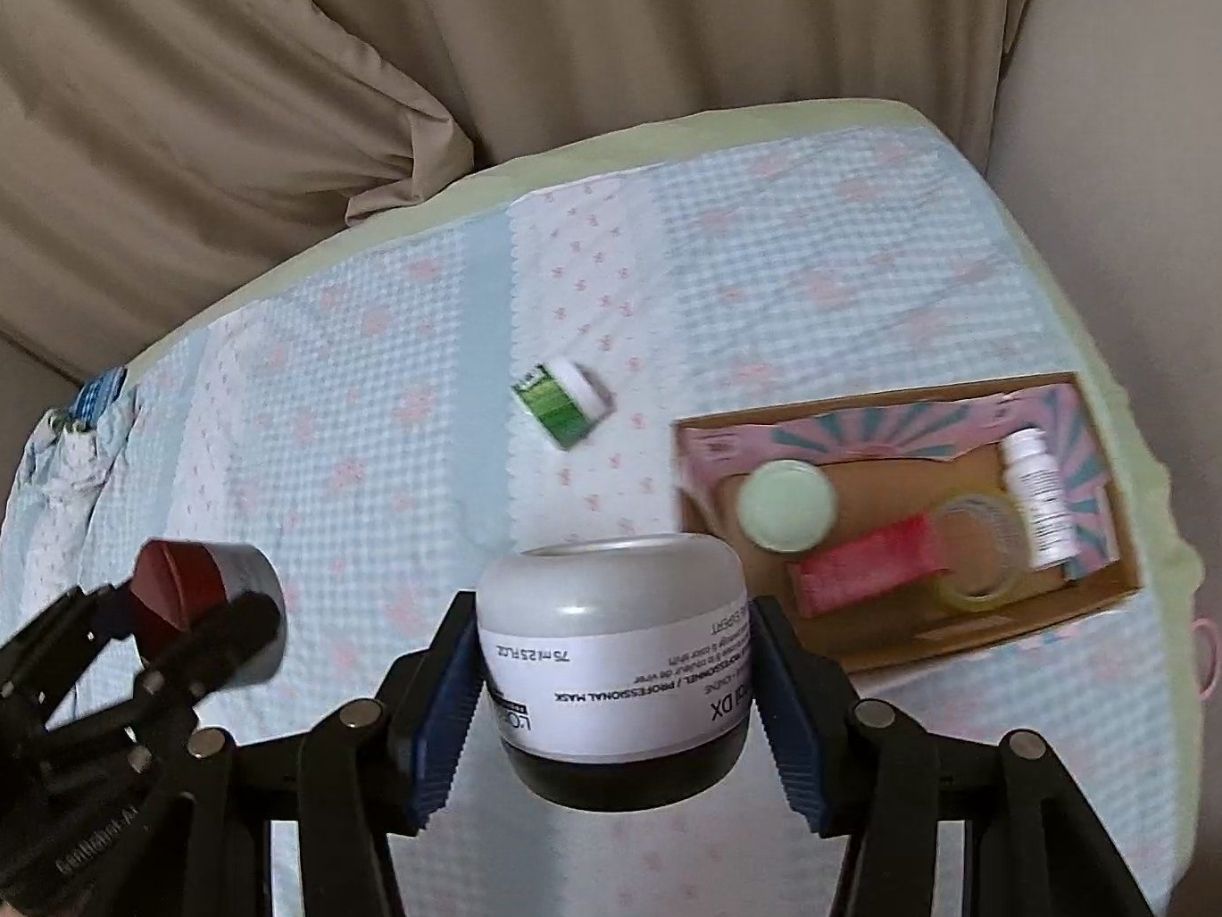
1. If a hand at the photo's centre retreats from the tape roll, does it go right or left?
left
2. If this photo were mirrored horizontally, would the bottle near (1042, 498) appear to the left or right of the lid?
left
3. In the camera image, which way should you not move to go from the tape roll toward the lid, right or left?
right
